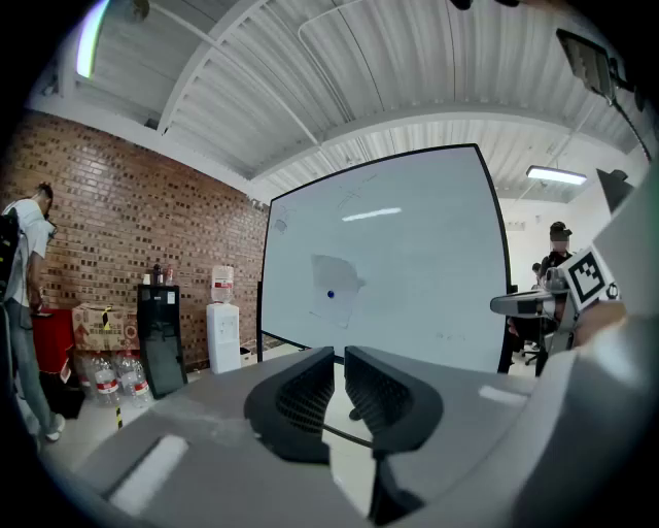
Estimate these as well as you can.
If you measured straight from point (447,155) to point (415,284) with a ruler, what would you get in metres? Answer: 0.517 m
How far do you reckon point (447,204) is from point (276,288) in metres? Answer: 0.878 m
I want the one farther from the camera, point (425,171) or point (233,194). Answer: point (233,194)
How far off is point (415,284) from whoever took this picture in metres? Answer: 0.488 m
